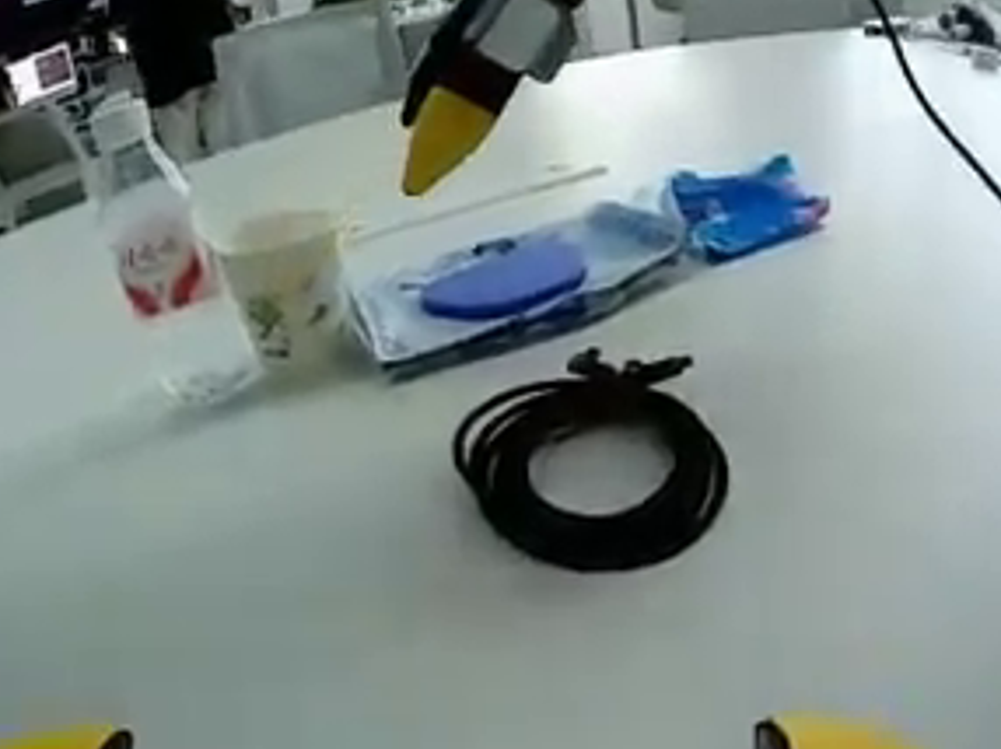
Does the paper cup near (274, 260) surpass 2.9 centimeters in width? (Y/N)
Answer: Y
